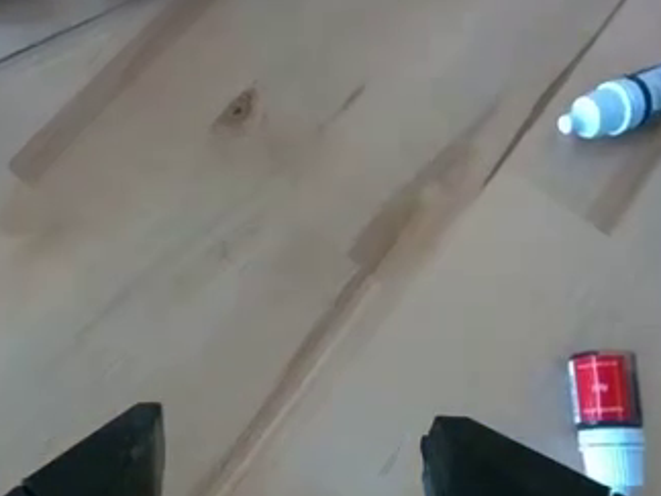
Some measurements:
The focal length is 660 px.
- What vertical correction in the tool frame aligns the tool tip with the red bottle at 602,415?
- Down: 4.2 cm.
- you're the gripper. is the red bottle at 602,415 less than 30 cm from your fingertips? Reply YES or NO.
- YES.
